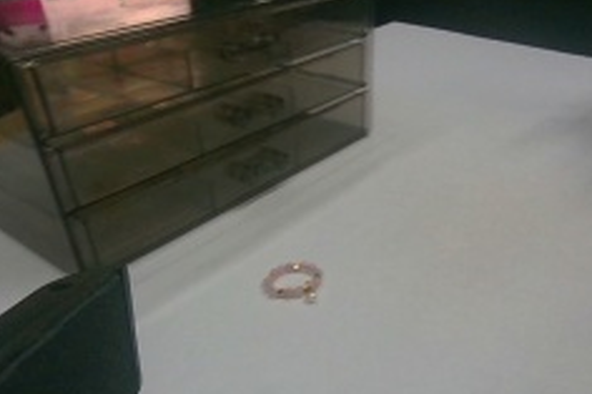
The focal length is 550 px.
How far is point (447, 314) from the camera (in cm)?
24.9
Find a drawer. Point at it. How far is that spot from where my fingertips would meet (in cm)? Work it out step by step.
Where the fingertips would meet: pixel (402, 276), depth ≈ 11.2 cm
Drawer: pixel (121, 156), depth ≈ 25.2 cm
Forward = object depth - fingertip depth = 25.2 - 11.2 = 14.0 cm
Right of the fingertips ≈ -11.8 cm
Down from the fingertips ≈ -5.3 cm
Total distance = √(forward² + right² + down²) = √(14.0² + (-11.8)² + (-5.3)²) = 19.1 cm
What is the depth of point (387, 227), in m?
0.31
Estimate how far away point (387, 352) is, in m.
0.23
